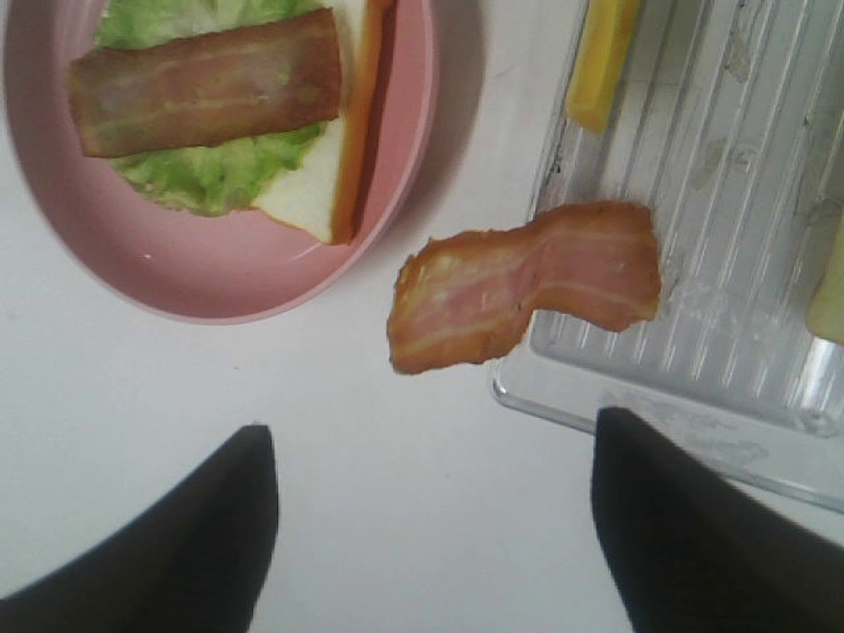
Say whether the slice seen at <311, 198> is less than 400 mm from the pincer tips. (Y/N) Y
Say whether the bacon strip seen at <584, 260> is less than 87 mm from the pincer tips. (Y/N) N
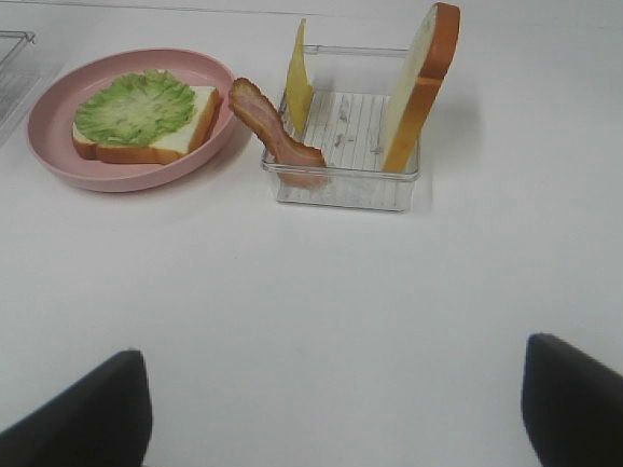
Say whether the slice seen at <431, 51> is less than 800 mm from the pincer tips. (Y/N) Y
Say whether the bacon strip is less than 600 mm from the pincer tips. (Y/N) Y
